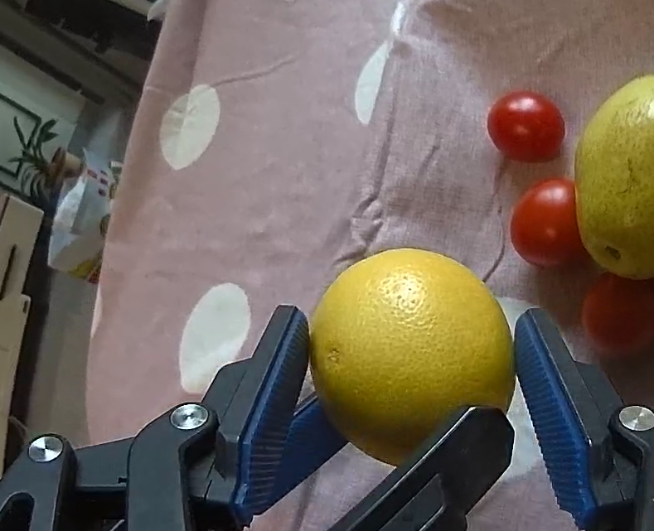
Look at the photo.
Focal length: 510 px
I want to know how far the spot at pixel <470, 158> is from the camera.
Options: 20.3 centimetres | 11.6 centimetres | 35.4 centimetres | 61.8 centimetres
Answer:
20.3 centimetres
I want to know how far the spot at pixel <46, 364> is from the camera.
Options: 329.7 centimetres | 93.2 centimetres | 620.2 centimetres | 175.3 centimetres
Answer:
175.3 centimetres
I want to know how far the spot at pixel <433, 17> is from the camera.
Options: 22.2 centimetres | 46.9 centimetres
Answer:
22.2 centimetres
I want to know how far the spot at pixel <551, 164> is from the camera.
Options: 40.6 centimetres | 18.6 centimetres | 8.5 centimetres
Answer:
18.6 centimetres
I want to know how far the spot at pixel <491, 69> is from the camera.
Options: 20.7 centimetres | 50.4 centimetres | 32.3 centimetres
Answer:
20.7 centimetres
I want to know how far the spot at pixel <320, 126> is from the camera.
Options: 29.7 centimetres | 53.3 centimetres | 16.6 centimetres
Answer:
29.7 centimetres
